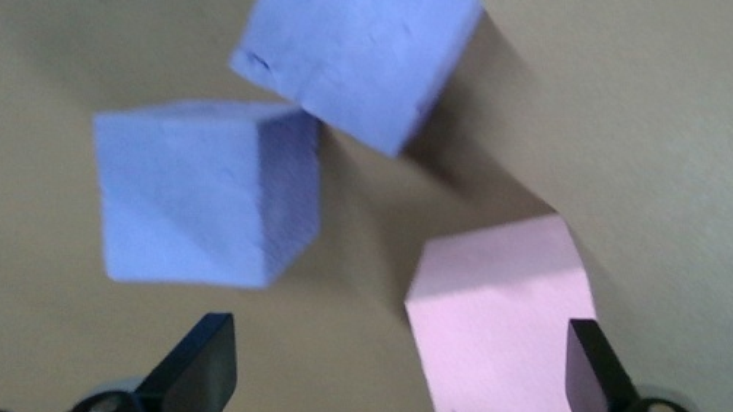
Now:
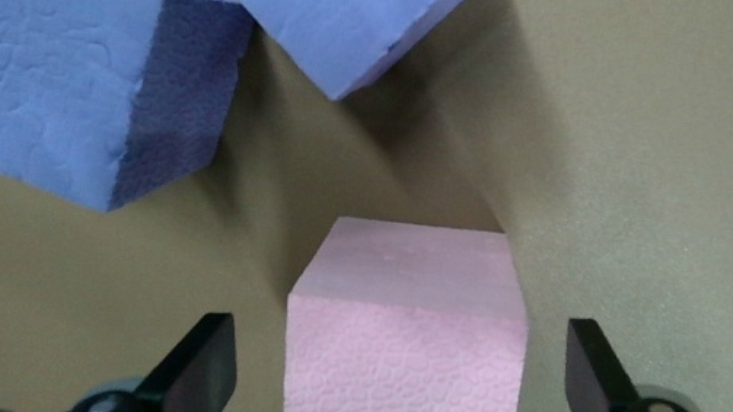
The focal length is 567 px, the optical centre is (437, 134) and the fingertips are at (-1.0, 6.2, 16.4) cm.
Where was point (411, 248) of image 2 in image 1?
[487, 246]
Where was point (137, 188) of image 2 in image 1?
[278, 263]
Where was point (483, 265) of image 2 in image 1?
[546, 242]
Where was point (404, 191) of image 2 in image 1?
[469, 205]
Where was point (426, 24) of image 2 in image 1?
[439, 79]
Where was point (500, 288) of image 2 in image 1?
[564, 255]
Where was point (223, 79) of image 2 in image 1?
[309, 167]
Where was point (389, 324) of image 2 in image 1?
[485, 304]
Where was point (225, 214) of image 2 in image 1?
[342, 265]
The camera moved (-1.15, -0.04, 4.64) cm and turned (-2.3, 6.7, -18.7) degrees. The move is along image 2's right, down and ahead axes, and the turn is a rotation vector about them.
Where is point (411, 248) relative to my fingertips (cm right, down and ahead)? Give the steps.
Same point in image 1: (487, 246)
Lens distortion: small
Without the rotation = (487, 246) rotated by (2.3, -6.7, 18.7) degrees = (387, 222)
Disparity in y = 222 - 248 = -26 px
Pixels from centre = 222 - 134 = 88 px
Depth = (focal length * move down - pixels from centre * move ahead) / disparity = (567 * (-0.04) - 88 * 4.64) / (-26) = (-22.68 - 408.32) / (-26) = -431 / (-26) = 16.6 cm
Right of the camera = (x - centre x) * depth / focal length = (411 - 437) * 16.6 / 567 = -0.8 cm
Down from the camera = (y - centre y) * depth / focal length = (248 - 134) * 16.6 / 567 = 3.3 cm
From the fingertips = (right, down, depth) - fingertips = (-0.8, 3.3, 16.6) - (-1.0, 6.2, 16.4) = (0.2, -2.9, 0.2) cm
Between the fingers? no
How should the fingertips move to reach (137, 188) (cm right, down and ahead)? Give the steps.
Same point in image 1: (278, 263)
Lens distortion: small
Without the rotation = (278, 263) rotated by (2.3, -6.7, 18.7) degrees = (175, 174)
Disparity in x = 175 - 137 = 38 px
Pixels from centre = 175 - 437 = -262 px
Depth = (focal length * move right - pixels from centre * move ahead) / disparity = (567 * (-1.15) - (-262) * 4.64) / 38 = (-652.05 - (-1215.68)) / 38 = 563.63 / 38 = 14.8 cm
Right of the camera = (x - centre x) * depth / focal length = (137 - 437) * 14.8 / 567 = -7.8 cm
Down from the camera = (y - centre y) * depth / focal length = (188 - 134) * 14.8 / 567 = 1.4 cm
From the fingertips = (right, down, depth) - fingertips = (-7.8, 1.4, 14.8) - (-1.0, 6.2, 16.4) = (-6.8, -4.8, -1.6) cm
Between the fingers? no
